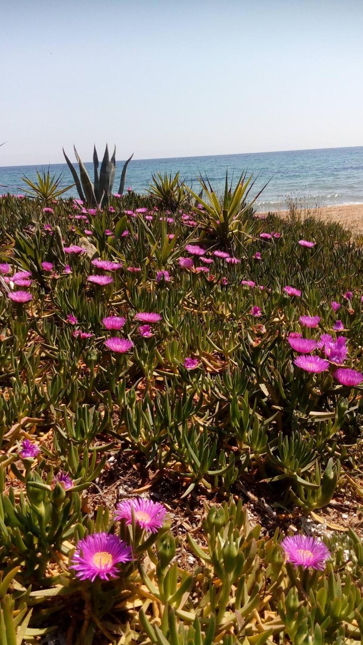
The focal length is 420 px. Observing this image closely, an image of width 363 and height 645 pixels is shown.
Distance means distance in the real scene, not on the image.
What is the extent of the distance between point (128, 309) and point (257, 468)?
1306 mm

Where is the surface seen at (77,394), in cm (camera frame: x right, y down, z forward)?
(-41, 28, 165)

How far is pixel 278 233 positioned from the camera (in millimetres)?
4771

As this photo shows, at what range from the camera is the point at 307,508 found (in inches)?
53.8

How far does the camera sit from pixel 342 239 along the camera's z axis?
5275 millimetres

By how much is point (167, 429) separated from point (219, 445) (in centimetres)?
24

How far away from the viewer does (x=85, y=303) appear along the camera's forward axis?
2312 mm

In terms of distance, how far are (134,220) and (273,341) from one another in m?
3.09

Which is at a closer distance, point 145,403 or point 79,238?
point 145,403

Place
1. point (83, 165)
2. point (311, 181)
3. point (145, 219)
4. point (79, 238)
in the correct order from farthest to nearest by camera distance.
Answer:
point (311, 181) → point (83, 165) → point (145, 219) → point (79, 238)

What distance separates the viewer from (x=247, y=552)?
41.7 inches

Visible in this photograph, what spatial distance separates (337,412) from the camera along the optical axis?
1522 millimetres

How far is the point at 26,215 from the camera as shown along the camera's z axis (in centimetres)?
463

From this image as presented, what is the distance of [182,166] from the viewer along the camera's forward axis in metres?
69.2

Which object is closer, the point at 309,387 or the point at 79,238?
the point at 309,387

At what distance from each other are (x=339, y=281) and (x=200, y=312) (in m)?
1.37

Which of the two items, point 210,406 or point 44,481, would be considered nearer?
point 44,481

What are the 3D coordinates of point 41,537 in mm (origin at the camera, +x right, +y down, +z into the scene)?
(-336, 515, 1010)

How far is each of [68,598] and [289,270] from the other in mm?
3025

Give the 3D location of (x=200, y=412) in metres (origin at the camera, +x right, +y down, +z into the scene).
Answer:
(0.08, 0.38, 1.76)

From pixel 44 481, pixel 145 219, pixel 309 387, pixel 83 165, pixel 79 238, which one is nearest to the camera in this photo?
pixel 44 481

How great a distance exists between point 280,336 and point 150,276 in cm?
143

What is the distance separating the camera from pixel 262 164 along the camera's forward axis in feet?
199
